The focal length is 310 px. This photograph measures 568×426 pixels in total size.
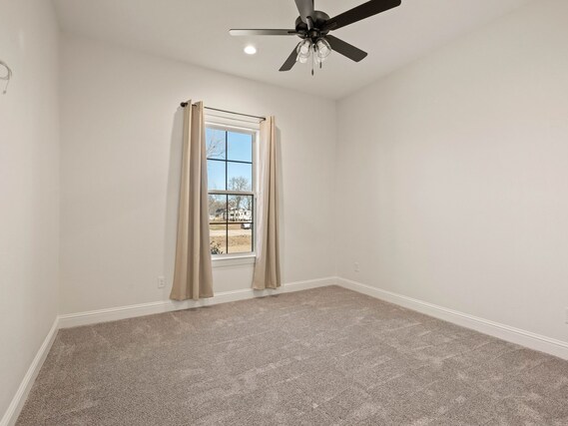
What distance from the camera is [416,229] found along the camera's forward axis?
3.54m

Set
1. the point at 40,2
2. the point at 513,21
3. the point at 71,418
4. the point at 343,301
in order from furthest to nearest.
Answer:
the point at 343,301 → the point at 513,21 → the point at 40,2 → the point at 71,418

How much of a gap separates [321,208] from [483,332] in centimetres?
246

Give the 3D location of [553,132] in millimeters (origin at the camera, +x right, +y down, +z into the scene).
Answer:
(2125, -639, 2465)

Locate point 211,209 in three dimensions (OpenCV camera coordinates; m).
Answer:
(-0.92, -0.05, 3.84)

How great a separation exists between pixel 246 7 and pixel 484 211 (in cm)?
278

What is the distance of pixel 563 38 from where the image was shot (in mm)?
2405

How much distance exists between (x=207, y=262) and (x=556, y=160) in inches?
132

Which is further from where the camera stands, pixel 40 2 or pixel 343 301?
pixel 343 301

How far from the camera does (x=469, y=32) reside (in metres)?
2.97

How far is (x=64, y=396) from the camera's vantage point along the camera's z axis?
1.82 m

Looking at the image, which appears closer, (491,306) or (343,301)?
(491,306)

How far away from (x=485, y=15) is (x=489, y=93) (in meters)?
0.65

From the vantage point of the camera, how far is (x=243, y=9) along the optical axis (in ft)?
8.51

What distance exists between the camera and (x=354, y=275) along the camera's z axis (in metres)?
4.38

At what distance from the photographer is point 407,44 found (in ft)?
10.4

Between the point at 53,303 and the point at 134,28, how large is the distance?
261cm

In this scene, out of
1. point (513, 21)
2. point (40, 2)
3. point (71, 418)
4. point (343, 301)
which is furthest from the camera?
point (343, 301)

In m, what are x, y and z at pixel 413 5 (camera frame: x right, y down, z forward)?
(1.07, -1.71, 2.56)

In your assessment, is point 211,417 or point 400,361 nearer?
point 211,417

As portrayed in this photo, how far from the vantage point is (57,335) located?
106 inches

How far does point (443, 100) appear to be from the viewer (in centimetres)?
326

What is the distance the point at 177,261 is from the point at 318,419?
2283 millimetres
